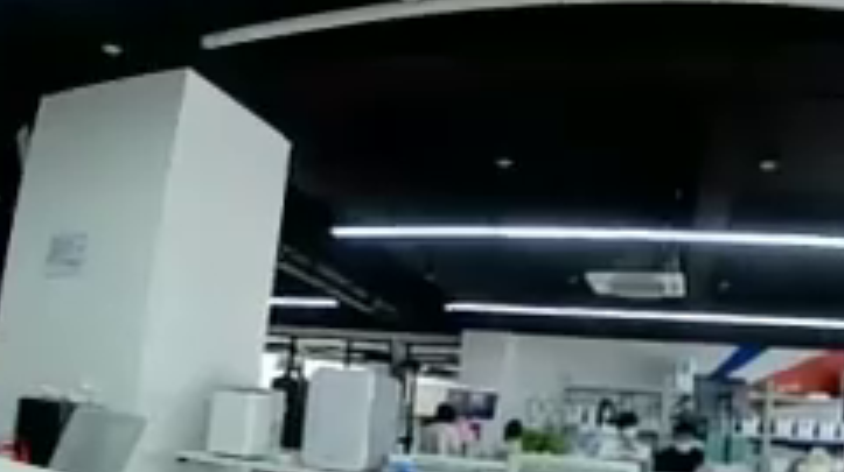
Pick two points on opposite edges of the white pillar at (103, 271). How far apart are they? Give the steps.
Physical size ~ 145.3 cm
Edges: (7, 259), (267, 293)
Size in pixels = sqrt((267 - 7)**2 + (293 - 259)**2) = 262 px
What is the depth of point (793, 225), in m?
4.504
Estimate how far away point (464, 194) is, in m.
4.987
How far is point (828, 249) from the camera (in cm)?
475.9
